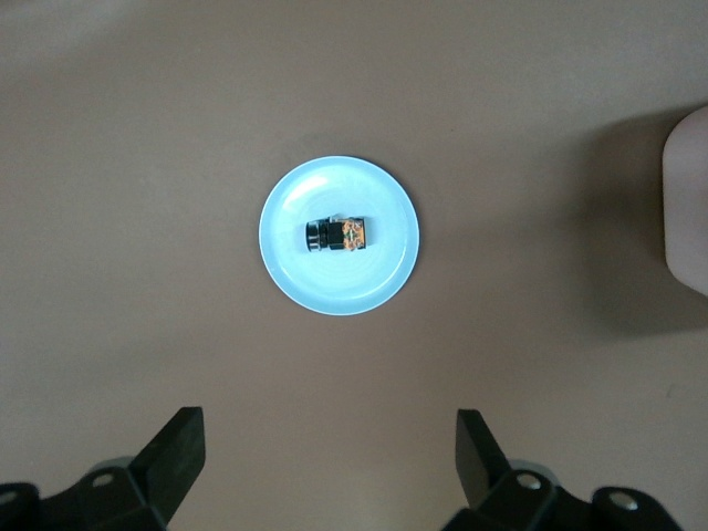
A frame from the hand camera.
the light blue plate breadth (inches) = 7.2
